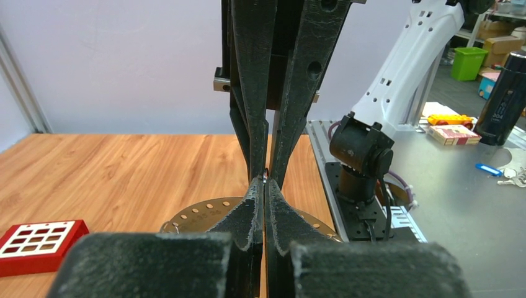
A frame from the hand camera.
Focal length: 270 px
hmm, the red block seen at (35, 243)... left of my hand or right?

left

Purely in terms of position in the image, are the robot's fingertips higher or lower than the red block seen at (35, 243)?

higher

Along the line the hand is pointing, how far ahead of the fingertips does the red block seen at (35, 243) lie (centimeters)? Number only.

4.6

